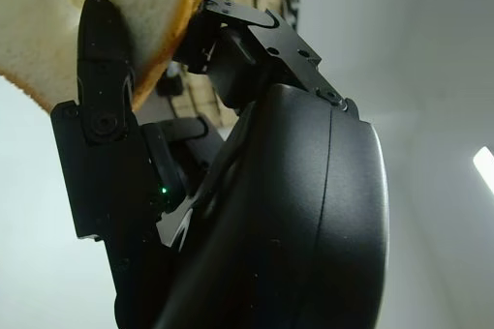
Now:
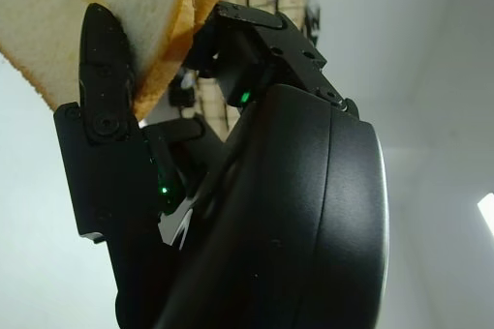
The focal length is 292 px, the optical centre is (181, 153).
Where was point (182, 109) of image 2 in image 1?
[171, 99]
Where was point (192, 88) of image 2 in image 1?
[178, 75]
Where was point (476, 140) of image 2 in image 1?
[464, 96]
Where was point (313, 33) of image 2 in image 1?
[293, 6]
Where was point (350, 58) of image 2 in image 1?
[332, 28]
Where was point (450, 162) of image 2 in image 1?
[441, 120]
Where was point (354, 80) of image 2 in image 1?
[338, 50]
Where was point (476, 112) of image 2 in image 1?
[462, 68]
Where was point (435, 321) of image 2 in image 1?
[440, 278]
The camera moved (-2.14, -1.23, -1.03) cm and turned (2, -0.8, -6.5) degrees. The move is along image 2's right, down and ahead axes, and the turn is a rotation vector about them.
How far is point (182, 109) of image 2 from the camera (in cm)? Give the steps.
In image 1: (171, 99)
Lens distortion: small
Without the rotation = (171, 99) rotated by (-2, 0.8, 6.5) degrees = (181, 109)
Parallax in x = 181 - 182 = -1 px, too small to triangulate
Depth: about 369.5 cm
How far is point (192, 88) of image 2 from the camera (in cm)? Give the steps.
In image 1: (178, 75)
Lens distortion: small
Without the rotation = (178, 75) rotated by (-2, 0.8, 6.5) degrees = (190, 86)
Parallax in x = 190 - 192 = -2 px, too small to triangulate
Depth: about 343.2 cm
